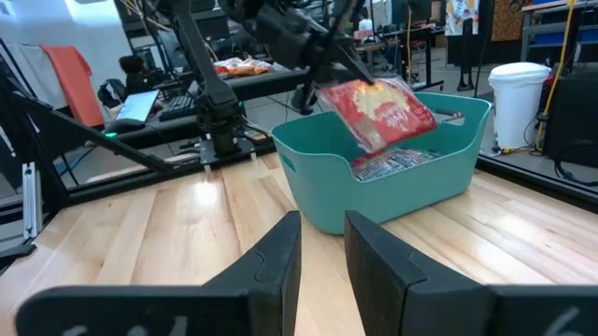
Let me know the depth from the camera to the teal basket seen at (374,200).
about 35.1 cm
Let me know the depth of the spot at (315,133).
about 49.7 cm
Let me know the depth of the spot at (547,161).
about 209.0 cm
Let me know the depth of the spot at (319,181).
about 34.3 cm
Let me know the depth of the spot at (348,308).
about 27.9 cm
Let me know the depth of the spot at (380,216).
about 36.8 cm
